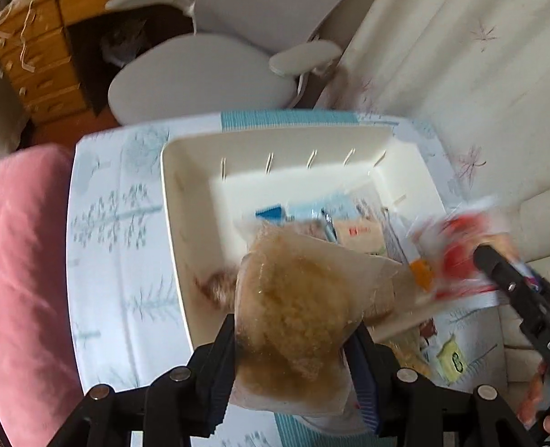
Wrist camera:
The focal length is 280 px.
The spot at pixel x=337, y=345 appears at a camera distance of 99 millimeters.
The z-distance from the camera to the spot at pixel x=342, y=56 is 615 millimeters.
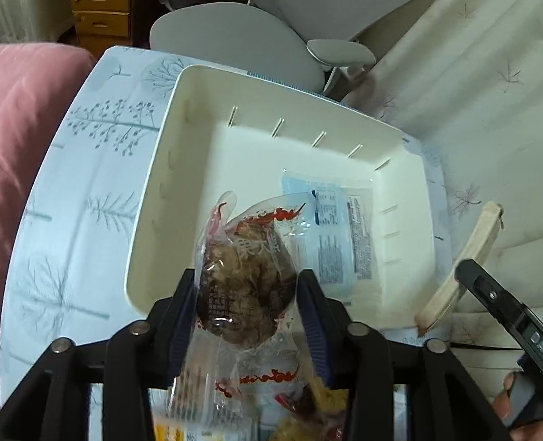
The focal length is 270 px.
The spot at pixel x=451, y=67 appears at a camera distance of 377 millimeters.
The z-distance from the camera to the spot at pixel x=241, y=58 is 637 millimeters.
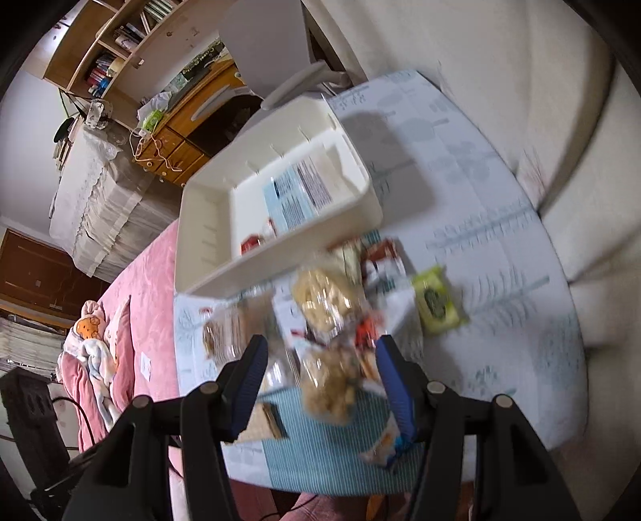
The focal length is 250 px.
The spot at pixel x=299, y=289 appears at a camera distance of 287 millimeters.
The z-distance from the camera to the spot at pixel x=220, y=129 is 1369 millimeters.
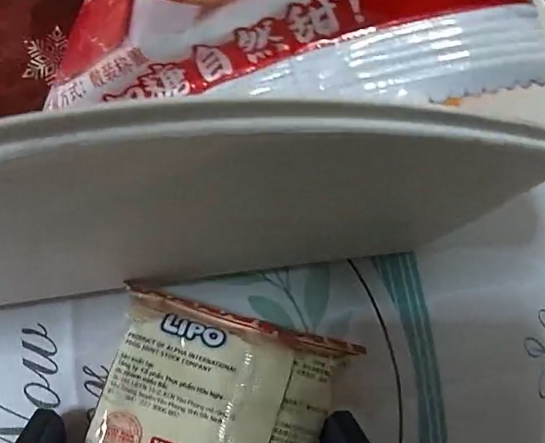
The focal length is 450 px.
The spot at pixel x=120, y=258 appears at a camera distance of 95 millimeters.
The z-distance from the camera to the spot at pixel x=540, y=378 is 147 millimeters.
